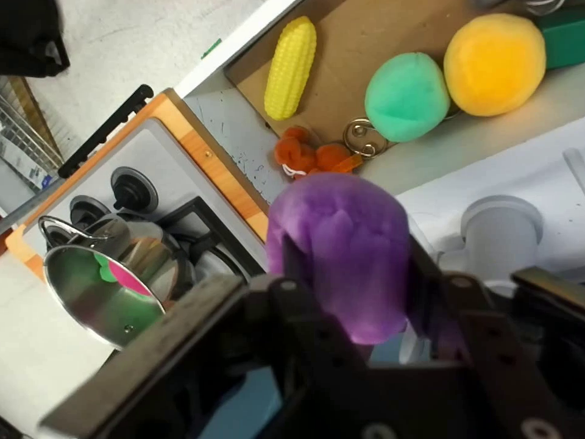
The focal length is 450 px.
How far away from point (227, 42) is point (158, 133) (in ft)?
0.320

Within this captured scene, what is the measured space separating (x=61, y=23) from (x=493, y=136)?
1.123m

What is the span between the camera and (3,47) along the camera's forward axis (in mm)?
1028

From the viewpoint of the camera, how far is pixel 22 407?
8.583 feet

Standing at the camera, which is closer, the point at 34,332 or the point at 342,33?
the point at 342,33

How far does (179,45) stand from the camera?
100.4 centimetres

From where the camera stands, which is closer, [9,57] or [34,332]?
[9,57]

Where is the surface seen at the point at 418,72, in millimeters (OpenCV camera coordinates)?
(101, -118, 362)

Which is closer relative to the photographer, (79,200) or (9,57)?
(79,200)

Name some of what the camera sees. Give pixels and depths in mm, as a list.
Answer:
- yellow ball (494, 64): 319 mm
- purple plush toy (340, 226): 157 mm
- orange toy (332, 157): 429 mm
- green ball (406, 97): 365 mm

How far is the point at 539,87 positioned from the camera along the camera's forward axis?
336 mm

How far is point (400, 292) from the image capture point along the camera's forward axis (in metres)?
0.160

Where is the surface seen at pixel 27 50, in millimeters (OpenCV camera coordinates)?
(-644, -411, 1073)

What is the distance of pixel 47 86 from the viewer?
1.213m

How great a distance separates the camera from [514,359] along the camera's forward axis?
8.9 cm

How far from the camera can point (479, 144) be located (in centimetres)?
33.3

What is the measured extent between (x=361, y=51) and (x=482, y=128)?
0.128 m

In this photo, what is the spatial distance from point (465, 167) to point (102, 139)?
412 millimetres
